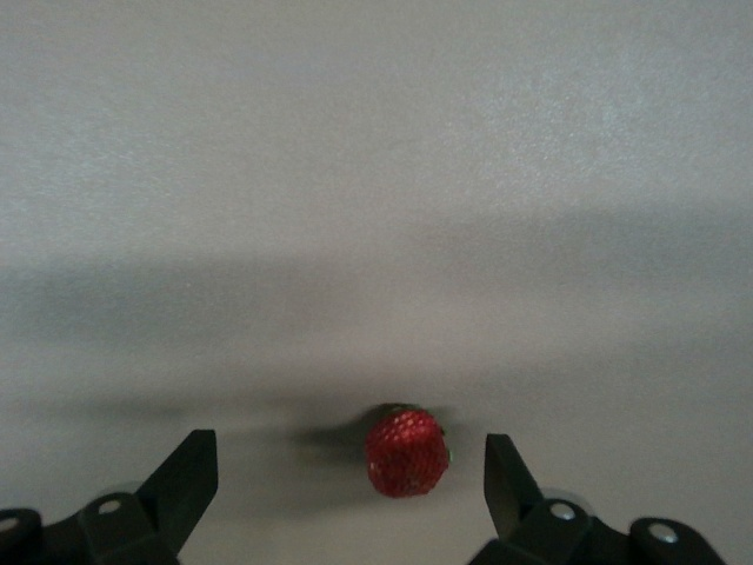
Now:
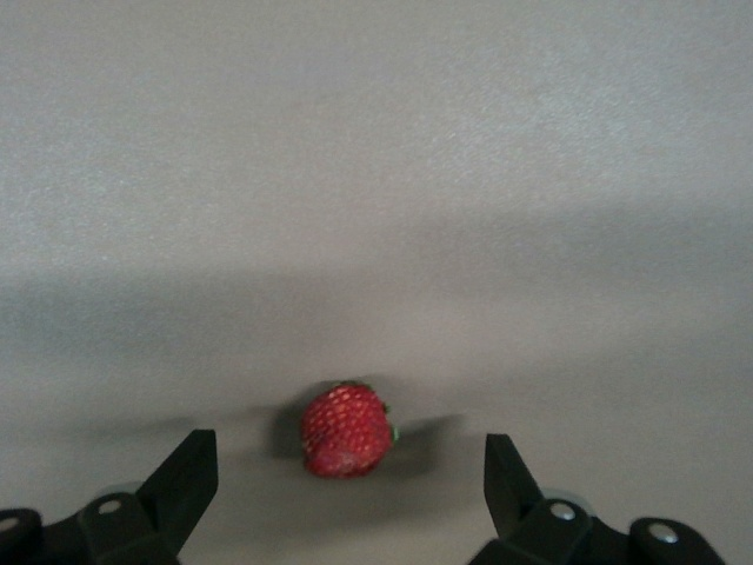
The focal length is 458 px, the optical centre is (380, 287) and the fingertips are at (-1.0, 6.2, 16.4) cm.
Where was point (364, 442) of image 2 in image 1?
[427, 465]
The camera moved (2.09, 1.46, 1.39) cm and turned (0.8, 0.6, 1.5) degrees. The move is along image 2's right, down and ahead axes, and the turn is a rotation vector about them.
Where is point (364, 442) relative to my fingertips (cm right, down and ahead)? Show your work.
Match in image 1: (427, 465)
Lens distortion: small
Without the rotation = (427, 465) rotated by (-0.8, -0.6, -1.5) degrees = (427, 471)
Parallax in x = 427 − 364 = 63 px
Pixels from centre = 427 − 380 = 47 px
Depth = (focal length × move right − pixels from centre × move ahead) / parallax = (458 × 2.09 − 47 × 1.39) / 63 = (957.22 − 65.33) / 63 = 891.89 / 63 = 14.2 cm
Right of the camera = (x − centre x) × depth / focal length = (364 − 380) × 14.2 / 458 = -0.5 cm
Down from the camera = (y − centre y) × depth / focal length = (442 − 287) × 14.2 / 458 = 4.8 cm
From the fingertips = (right, down, depth) − fingertips = (-0.5, 4.8, 14.2) − (-1.0, 6.2, 16.4) = (0.5, -1.4, -2.2) cm
Between the fingers? maybe
